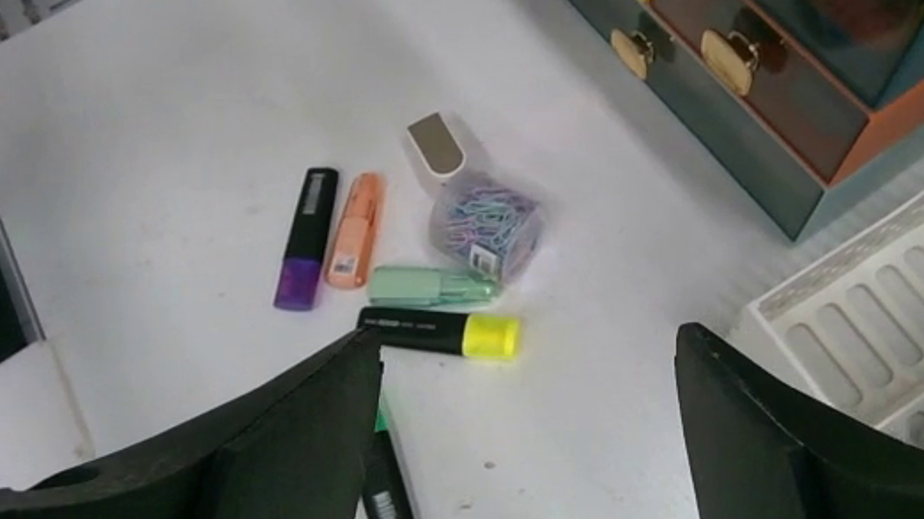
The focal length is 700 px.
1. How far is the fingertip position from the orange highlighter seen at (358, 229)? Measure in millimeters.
350 mm.
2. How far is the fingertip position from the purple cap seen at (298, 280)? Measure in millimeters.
350 mm.
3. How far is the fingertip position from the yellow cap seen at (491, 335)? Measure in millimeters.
287 mm.
